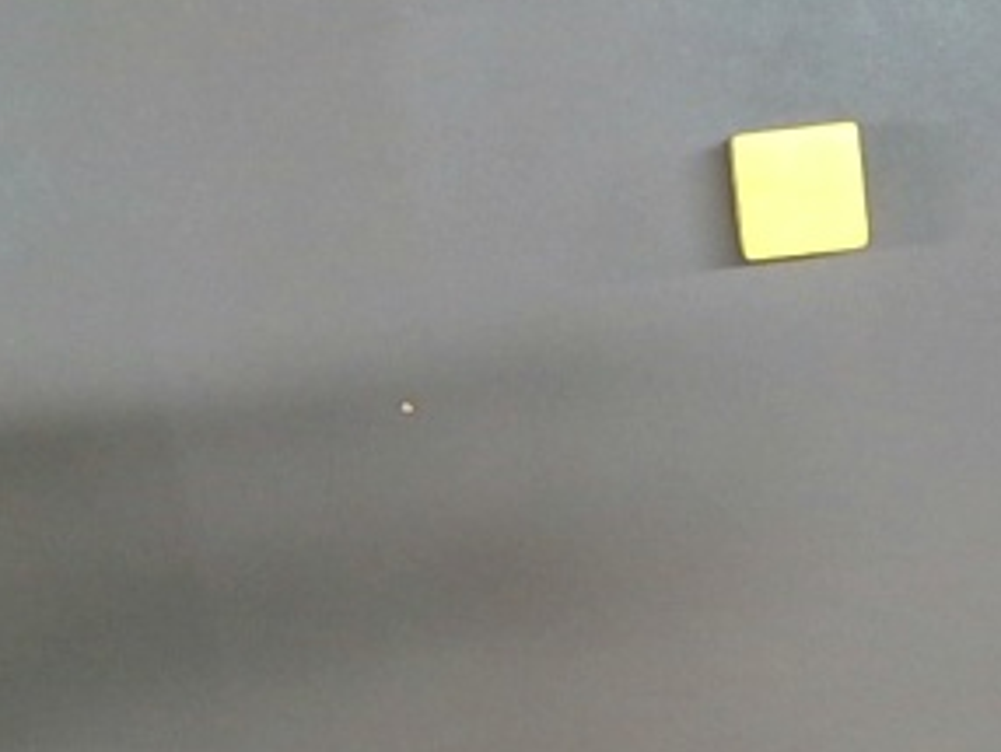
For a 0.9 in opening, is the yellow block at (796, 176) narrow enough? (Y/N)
N.
